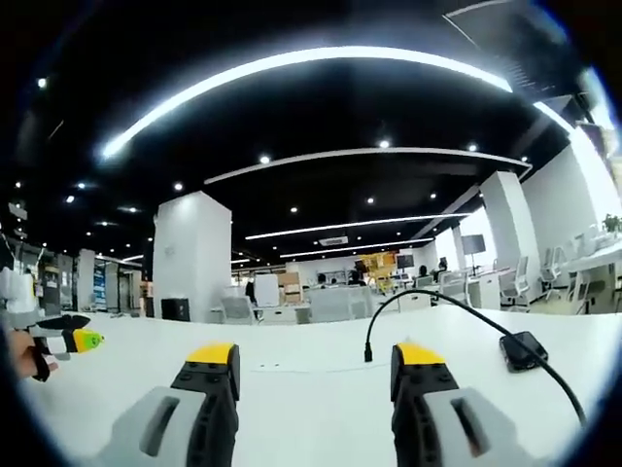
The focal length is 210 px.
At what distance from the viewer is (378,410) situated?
193mm

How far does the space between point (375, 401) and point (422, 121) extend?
123.75 inches

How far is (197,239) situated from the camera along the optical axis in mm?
2698

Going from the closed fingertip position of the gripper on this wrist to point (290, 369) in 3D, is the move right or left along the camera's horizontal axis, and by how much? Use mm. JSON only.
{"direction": "left", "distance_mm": 63}

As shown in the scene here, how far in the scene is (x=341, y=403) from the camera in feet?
0.747

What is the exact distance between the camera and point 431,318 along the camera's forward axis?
66.7 cm

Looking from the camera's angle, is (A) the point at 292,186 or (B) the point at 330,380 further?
(A) the point at 292,186

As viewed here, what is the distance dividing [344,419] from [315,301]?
132.0 cm

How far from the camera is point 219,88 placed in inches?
61.95

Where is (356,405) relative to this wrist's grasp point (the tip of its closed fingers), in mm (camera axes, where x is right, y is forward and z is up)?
(46, 88, -159)

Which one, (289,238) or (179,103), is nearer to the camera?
(179,103)

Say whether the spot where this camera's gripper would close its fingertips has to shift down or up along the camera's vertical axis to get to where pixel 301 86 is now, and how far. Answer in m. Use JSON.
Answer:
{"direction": "up", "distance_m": 1.853}

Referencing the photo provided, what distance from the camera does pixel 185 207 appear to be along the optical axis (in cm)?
279.5

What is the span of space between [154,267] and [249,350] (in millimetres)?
3263

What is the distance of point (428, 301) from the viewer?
2084 millimetres

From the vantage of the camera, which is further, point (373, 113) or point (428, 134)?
point (428, 134)

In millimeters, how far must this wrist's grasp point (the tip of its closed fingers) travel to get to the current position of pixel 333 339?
562

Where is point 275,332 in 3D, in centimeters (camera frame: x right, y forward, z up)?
(-16.7, 82.2, -36.2)

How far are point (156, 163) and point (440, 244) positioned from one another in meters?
7.405

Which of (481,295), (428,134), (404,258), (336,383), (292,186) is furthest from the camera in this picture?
(404,258)

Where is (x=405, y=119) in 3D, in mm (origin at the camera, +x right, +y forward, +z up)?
(1251, 2203, 1767)

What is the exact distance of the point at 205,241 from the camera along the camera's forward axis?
288.5cm

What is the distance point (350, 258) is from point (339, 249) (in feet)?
1.239

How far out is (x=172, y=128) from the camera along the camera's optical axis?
6.296 ft

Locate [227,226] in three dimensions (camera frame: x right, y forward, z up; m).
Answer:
(-1.636, 3.633, 0.415)

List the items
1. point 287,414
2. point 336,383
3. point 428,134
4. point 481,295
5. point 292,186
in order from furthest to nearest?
1. point 292,186
2. point 428,134
3. point 481,295
4. point 336,383
5. point 287,414

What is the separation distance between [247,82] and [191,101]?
0.719m
